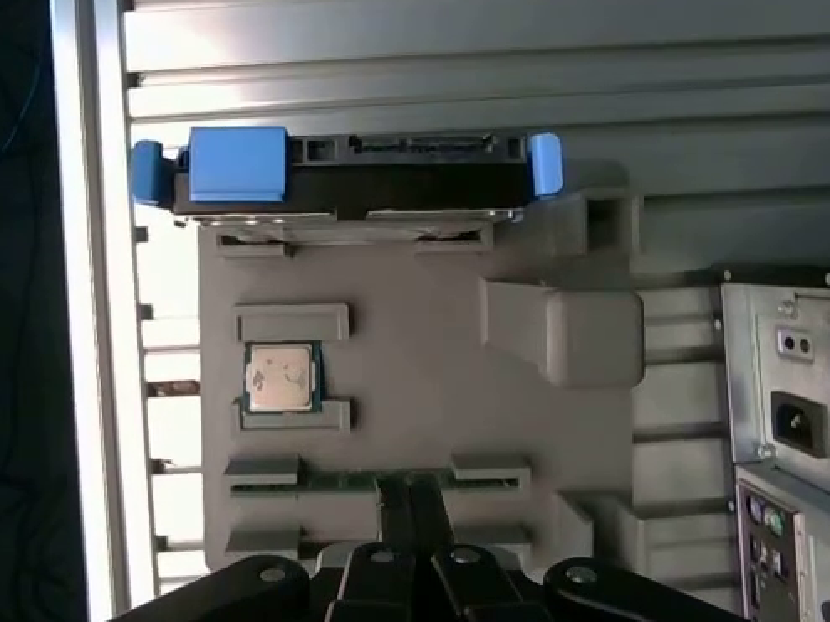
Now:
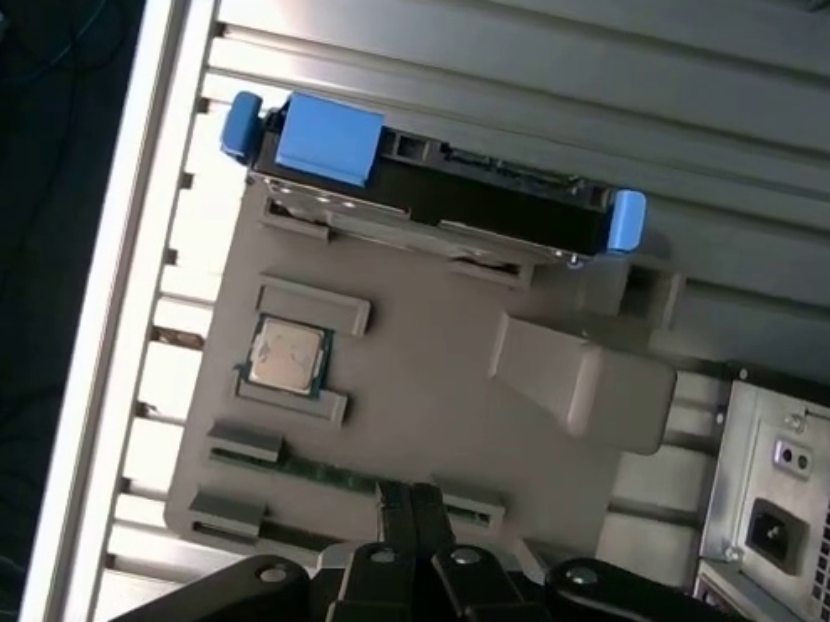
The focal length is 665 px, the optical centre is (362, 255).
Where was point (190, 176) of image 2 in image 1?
[143, 229]
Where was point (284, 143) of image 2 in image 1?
[194, 180]
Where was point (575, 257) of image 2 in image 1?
[511, 212]
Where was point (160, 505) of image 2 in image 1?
[199, 554]
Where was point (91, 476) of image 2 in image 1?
[126, 543]
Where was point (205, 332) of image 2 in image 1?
[197, 376]
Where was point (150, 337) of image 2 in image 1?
[146, 394]
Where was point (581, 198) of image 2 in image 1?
[498, 154]
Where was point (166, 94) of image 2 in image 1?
[99, 156]
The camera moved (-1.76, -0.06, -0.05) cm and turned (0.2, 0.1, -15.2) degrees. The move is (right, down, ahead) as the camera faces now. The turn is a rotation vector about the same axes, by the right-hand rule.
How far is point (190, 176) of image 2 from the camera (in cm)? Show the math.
Same point in image 1: (143, 229)
Lens distortion: small
Corrected for the turn = (143, 229) rotated by (-0.2, -0.1, 15.2) degrees = (156, 175)
Shift in x = 156 - 190 = -34 px
Pixels from centre = 156 - 362 = -206 px
Depth = (focal length · move right - pixels from centre · move ahead) / shift = (665 · (-1.76) - (-206) · (-0.05)) / (-34) = (-1170.4 - 10.3) / (-34) = -1180.7 / (-34) = 34.7 cm
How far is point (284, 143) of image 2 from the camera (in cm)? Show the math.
Same point in image 1: (194, 180)
Lens distortion: small
Corrected for the turn = (194, 180) rotated by (-0.2, -0.1, 15.2) degrees = (218, 141)
Shift in x = 218 - 284 = -66 px
Pixels from centre = 218 - 362 = -144 px
Depth = (focal length · move right - pixels from centre · move ahead) / shift = (665 · (-1.76) - (-144) · (-0.05)) / (-66) = (-1170.4 - 7.2) / (-66) = -1177.6 / (-66) = 17.8 cm
